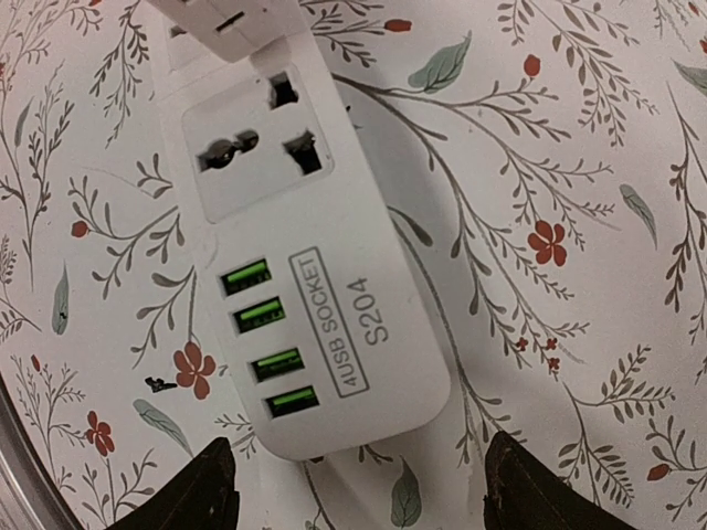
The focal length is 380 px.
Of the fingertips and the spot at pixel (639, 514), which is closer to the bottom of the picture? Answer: the spot at pixel (639, 514)
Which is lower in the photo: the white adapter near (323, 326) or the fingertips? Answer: the fingertips
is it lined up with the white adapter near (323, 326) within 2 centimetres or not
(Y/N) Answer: N
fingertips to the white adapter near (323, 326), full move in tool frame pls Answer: 0.8 centimetres left, 4.0 centimetres up, 0.6 centimetres forward
